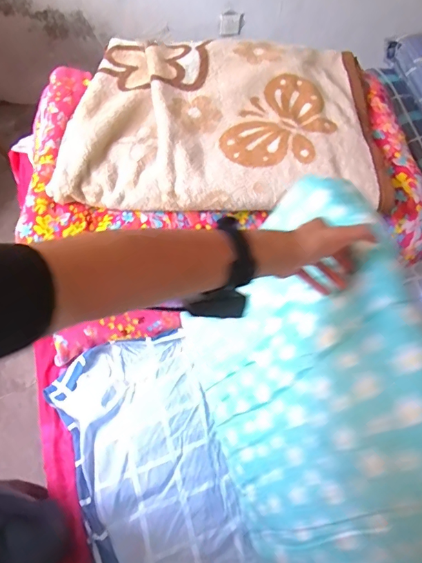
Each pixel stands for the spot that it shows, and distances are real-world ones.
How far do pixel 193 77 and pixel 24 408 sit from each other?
104.9cm

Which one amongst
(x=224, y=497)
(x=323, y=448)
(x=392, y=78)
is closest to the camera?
(x=323, y=448)

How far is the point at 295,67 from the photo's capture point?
3.228 feet

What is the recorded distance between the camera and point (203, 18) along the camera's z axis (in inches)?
65.90

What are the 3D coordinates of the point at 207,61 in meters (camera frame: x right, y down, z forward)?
(-0.009, -0.500, 0.970)

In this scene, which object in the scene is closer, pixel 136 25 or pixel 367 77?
pixel 367 77

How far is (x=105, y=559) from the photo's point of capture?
75.4 centimetres

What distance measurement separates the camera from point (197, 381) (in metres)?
0.898

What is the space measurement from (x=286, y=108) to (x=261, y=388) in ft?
2.028

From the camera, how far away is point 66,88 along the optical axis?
3.247 ft

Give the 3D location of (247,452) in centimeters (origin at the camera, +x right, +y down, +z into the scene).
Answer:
(5.7, 27.0, 67.5)

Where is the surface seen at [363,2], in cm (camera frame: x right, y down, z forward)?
(59.5, -108.7, 166.1)

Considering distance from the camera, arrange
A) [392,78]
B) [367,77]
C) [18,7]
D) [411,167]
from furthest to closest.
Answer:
[18,7]
[392,78]
[367,77]
[411,167]

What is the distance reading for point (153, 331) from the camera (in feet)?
3.095

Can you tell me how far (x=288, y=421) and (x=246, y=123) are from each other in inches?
24.16

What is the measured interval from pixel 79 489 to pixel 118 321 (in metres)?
0.334

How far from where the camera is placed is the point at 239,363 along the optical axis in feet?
2.261

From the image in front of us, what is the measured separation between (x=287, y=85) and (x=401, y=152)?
29.0 centimetres

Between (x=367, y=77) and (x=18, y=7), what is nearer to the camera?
(x=367, y=77)

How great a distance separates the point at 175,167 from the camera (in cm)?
82.6

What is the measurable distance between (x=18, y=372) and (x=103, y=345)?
538 millimetres

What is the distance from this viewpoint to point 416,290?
1067 millimetres

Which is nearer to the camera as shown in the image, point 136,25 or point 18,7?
point 18,7
